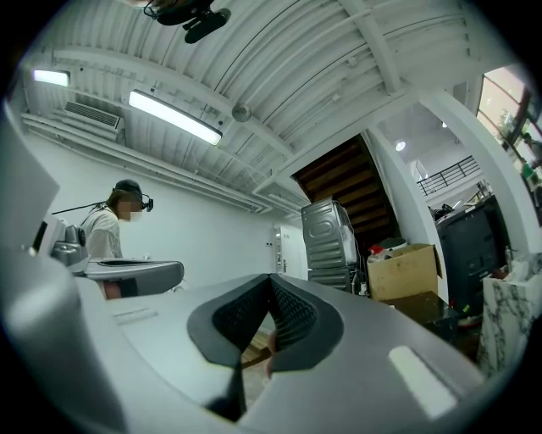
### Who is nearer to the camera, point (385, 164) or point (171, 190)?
point (385, 164)

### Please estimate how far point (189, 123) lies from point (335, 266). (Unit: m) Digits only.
2.16

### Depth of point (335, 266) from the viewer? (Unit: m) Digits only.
1.22

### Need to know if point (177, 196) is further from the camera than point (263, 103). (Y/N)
Y

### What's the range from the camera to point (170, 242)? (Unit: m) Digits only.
1.65

